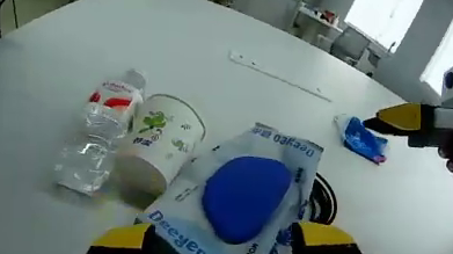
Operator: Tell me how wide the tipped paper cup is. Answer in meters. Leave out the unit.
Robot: 0.061
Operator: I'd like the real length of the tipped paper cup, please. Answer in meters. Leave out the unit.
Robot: 0.095
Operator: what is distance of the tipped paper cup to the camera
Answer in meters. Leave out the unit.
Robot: 0.204
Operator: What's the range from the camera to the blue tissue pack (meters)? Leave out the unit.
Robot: 0.474
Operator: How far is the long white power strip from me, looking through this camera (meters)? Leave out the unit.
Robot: 0.588
